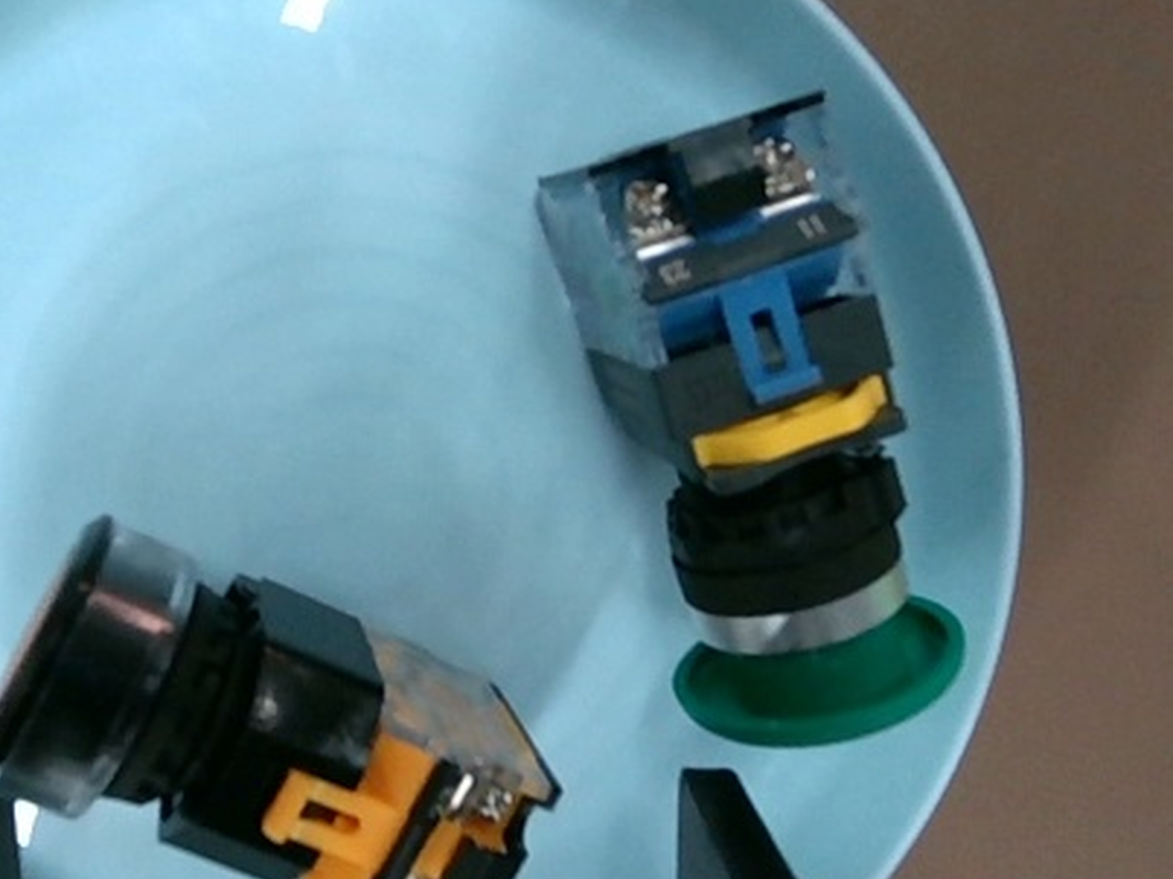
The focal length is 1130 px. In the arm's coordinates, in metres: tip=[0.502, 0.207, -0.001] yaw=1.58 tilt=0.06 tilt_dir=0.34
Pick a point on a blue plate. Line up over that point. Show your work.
Blue plate: at (120, 208)
Where the gripper would land: (354, 800)
Offset right in the image ≈ -0.031 m
Offset up in the image ≈ 0.086 m
Image right, in the arm's axes = (cos(yaw), sin(yaw)) = (cos(1.58), sin(1.58)) = (-0.009, 1.000)
Image up, in the arm's axes = (-sin(yaw), cos(yaw)) = (-1.000, -0.009)
Move = offset right × image right + offset up × image up = -0.031 × (-0.009, 1.000) + 0.086 × (-1.000, -0.009) = (-0.086, -0.032) m
New position = tip + move = (0.502, 0.207) + (-0.086, -0.032) = (0.416, 0.175) m
Distance to move = √((-0.086)² + (-0.032)²) = 0.092 m
Lined up already (within 0.02 m)? 0.092 ≥ 0.02, so no
